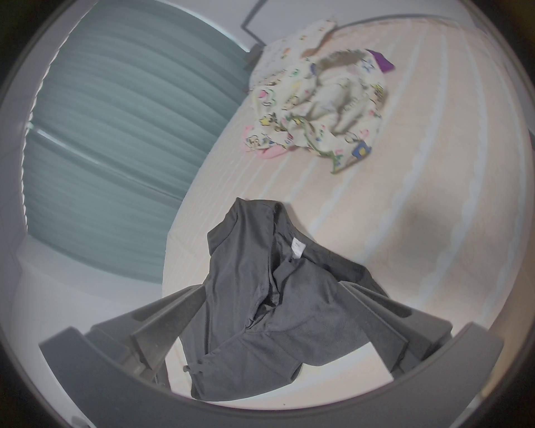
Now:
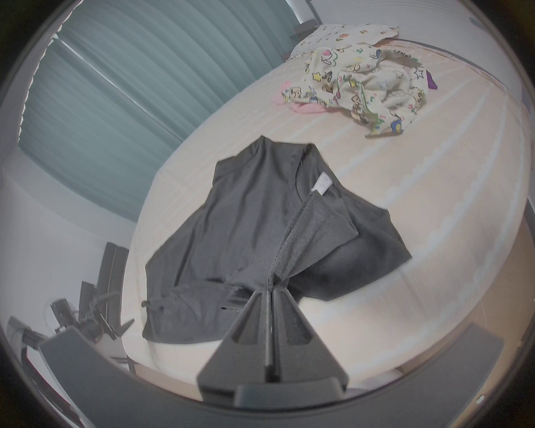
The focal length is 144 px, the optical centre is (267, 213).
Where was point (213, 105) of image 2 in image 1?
[199, 158]
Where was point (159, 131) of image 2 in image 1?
[158, 196]
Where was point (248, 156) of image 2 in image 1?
[232, 222]
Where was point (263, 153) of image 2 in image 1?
[243, 218]
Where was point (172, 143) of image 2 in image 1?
[173, 203]
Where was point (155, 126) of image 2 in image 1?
[153, 193]
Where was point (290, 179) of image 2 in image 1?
[270, 243]
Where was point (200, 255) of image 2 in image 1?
[217, 324]
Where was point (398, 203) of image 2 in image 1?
[379, 251]
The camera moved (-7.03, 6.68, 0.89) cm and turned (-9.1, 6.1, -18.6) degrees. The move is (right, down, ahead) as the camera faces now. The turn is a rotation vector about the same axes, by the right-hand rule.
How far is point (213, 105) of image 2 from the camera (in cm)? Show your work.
Match in image 1: (199, 158)
Lens distortion: too large to triangulate
Estimated depth ≈ 114.8 cm
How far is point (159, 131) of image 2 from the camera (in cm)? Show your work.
Match in image 1: (158, 196)
Lens distortion: too large to triangulate
Estimated depth ≈ 113.8 cm
